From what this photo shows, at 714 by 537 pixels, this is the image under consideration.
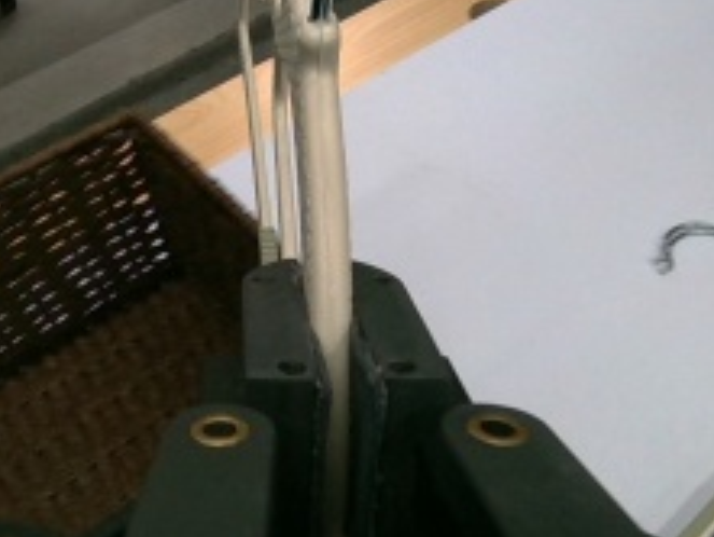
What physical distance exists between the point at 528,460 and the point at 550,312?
0.340 meters

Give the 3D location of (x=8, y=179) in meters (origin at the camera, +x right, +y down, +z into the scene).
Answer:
(-0.156, -0.040, 0.295)

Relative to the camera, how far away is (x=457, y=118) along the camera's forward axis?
0.500 metres

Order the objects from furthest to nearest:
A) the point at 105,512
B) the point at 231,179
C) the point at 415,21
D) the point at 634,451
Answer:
the point at 415,21
the point at 231,179
the point at 634,451
the point at 105,512

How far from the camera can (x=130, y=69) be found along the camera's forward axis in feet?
5.027

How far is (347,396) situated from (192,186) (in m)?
0.230

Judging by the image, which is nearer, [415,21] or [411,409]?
[411,409]

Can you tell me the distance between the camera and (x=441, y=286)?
40.9 cm

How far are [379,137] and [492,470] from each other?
1.421ft

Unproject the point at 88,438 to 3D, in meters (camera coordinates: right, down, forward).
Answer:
(-0.135, 0.086, 0.336)

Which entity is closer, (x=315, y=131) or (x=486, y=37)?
(x=315, y=131)

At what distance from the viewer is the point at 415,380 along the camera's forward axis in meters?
0.081

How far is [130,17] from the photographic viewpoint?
5.467ft

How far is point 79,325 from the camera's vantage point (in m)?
0.376

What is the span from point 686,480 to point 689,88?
0.947 feet

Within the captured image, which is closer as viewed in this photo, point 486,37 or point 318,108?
point 318,108

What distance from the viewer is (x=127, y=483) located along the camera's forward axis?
0.322m

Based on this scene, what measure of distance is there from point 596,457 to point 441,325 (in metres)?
0.098

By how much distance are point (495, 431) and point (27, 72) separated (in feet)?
5.632

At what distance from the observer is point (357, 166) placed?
47.0 centimetres

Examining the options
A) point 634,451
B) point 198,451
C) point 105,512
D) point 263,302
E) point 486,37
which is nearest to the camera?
point 198,451

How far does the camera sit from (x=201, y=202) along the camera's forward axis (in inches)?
12.02

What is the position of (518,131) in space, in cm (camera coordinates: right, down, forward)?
(10.5, -9.1, 49.0)
